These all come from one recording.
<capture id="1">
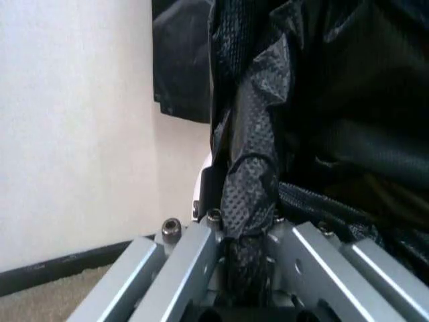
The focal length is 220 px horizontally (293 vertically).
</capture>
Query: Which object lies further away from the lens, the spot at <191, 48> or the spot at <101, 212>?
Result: The spot at <101, 212>
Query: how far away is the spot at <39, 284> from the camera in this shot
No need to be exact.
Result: Approximately 483 millimetres
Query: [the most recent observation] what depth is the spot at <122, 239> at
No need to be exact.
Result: Approximately 528 millimetres
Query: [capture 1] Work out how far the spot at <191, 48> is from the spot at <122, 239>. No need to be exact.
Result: Approximately 400 millimetres
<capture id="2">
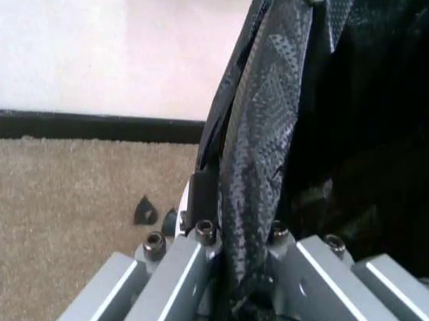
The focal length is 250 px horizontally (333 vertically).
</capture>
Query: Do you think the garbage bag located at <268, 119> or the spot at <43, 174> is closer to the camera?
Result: The garbage bag located at <268, 119>
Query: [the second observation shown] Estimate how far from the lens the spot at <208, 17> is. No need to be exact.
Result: Approximately 421 millimetres
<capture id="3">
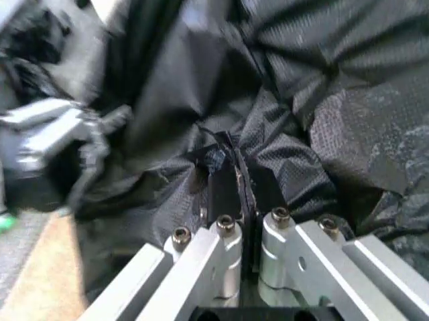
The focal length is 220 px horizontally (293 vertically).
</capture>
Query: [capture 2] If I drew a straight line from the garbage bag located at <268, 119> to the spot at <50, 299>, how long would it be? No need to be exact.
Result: Approximately 417 millimetres
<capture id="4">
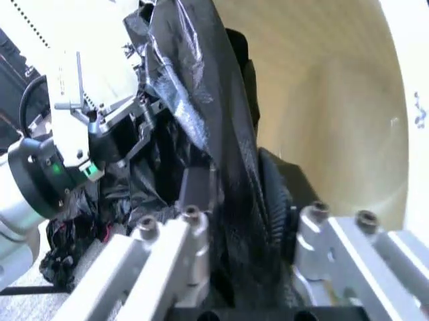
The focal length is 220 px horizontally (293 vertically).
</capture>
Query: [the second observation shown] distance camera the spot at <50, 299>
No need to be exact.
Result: Approximately 365 millimetres
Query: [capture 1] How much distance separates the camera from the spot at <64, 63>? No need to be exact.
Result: Approximately 313 millimetres
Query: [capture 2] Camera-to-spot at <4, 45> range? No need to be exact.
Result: Approximately 362 millimetres
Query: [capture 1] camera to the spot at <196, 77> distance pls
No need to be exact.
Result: Approximately 304 millimetres
